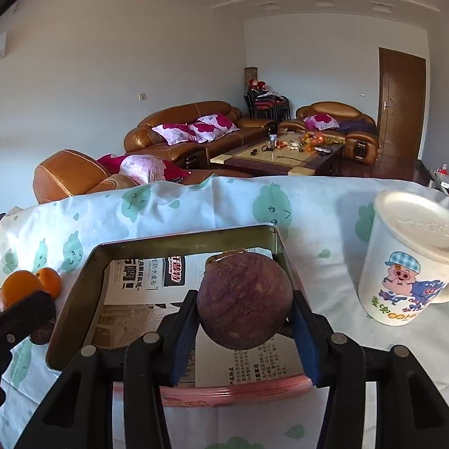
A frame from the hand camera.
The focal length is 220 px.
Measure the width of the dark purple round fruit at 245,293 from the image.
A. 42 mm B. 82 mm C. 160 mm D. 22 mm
A
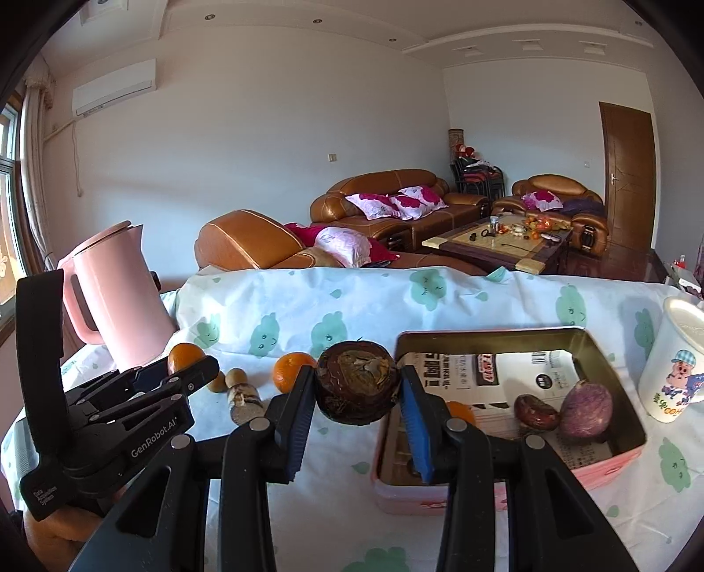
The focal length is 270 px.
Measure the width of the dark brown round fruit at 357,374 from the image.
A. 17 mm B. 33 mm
B
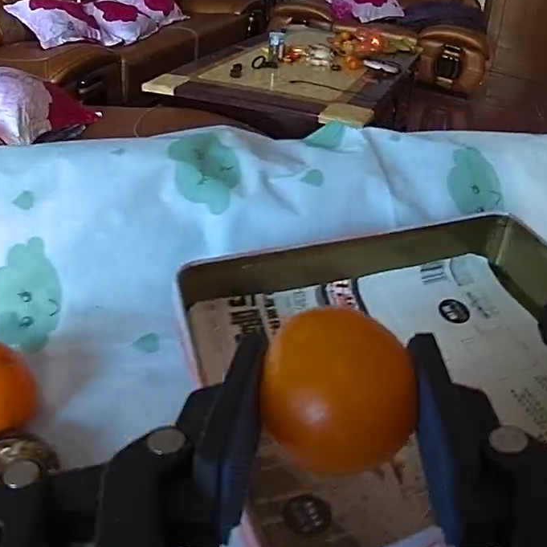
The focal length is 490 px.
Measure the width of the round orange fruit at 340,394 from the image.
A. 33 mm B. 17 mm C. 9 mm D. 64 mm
A
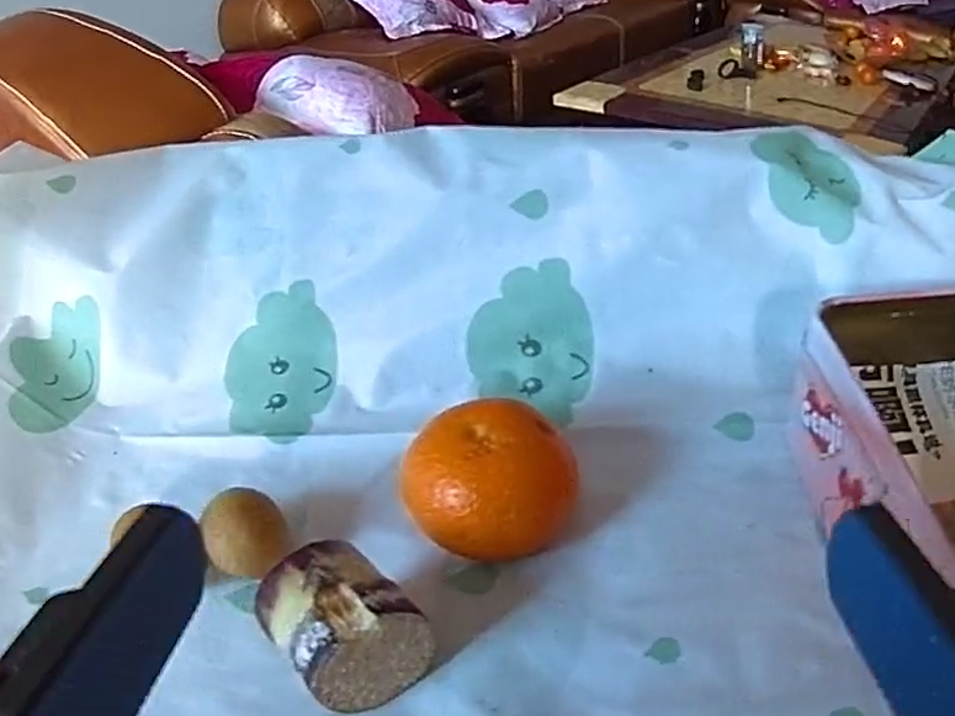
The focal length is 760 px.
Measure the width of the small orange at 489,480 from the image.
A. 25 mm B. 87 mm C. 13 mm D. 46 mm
D
